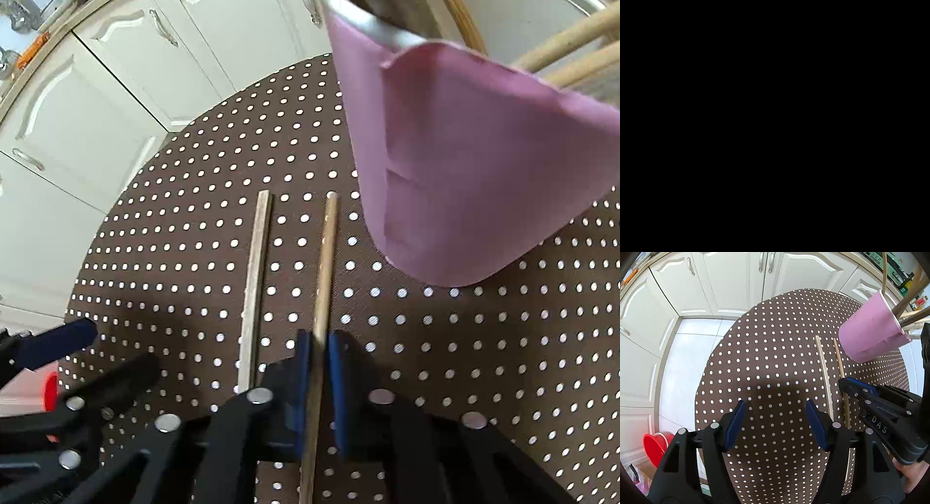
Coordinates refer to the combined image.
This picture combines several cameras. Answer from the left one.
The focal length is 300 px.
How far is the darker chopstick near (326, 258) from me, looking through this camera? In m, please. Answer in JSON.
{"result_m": 0.122}
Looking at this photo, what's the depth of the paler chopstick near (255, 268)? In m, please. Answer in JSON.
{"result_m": 0.128}
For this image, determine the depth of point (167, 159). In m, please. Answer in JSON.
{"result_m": 0.168}
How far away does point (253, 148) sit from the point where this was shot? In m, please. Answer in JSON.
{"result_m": 0.152}
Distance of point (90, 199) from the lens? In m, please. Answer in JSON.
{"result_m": 0.794}
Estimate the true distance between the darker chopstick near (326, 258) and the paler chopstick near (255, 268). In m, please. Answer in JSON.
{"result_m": 0.031}
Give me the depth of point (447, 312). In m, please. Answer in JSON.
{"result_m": 0.105}
